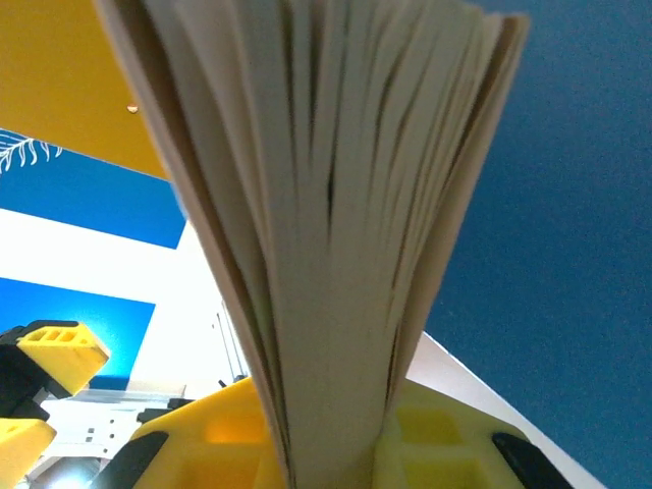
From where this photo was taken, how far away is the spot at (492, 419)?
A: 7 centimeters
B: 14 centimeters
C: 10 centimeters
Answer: A
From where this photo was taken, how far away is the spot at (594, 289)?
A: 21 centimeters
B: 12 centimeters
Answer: B
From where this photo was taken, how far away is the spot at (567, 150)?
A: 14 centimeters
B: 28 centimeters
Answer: A
